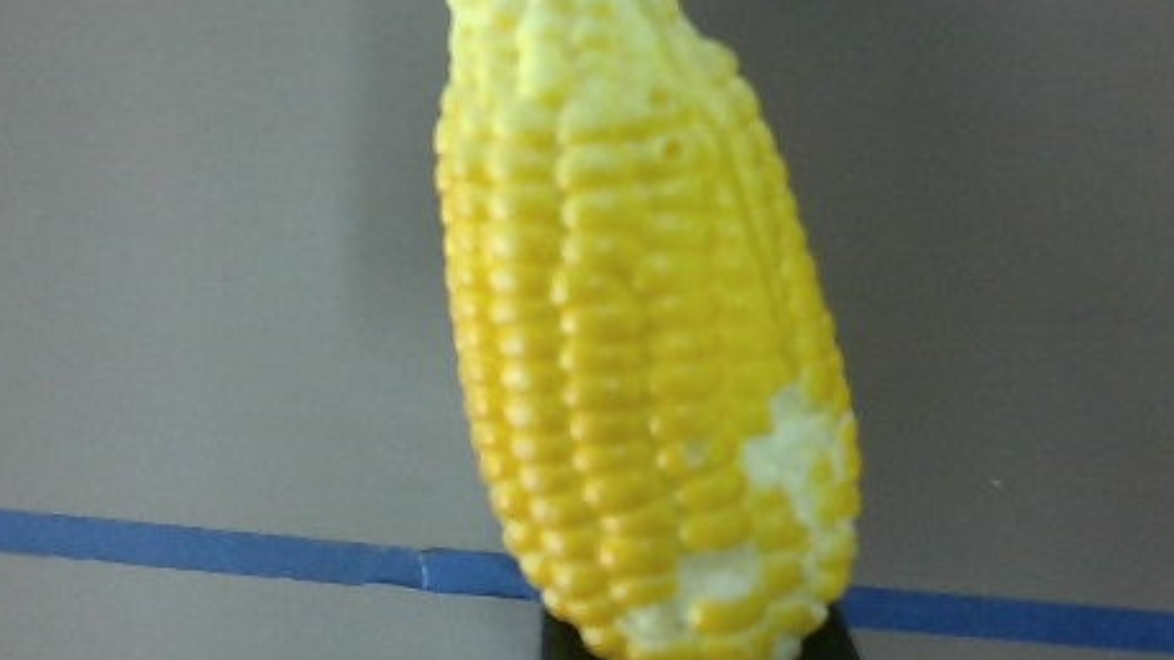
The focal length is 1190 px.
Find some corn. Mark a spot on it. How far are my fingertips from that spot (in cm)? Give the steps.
Where the fingertips would meet: at (684, 645), depth ~ 16.0 cm
Corn: at (645, 336), depth ~ 11.7 cm
Forward = object depth - fingertip depth = 11.7 - 16.0 = -4.3 cm
Right of the fingertips ~ -0.7 cm
Down from the fingertips ~ -4.6 cm
Distance = sqrt(forward**2 + right**2 + down**2) = sqrt((-4.3)**2 + (-0.7)**2 + (-4.6)**2) = 6.3 cm
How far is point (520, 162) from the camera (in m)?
0.118
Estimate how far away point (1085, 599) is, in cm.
26.2
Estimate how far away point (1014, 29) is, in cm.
24.3
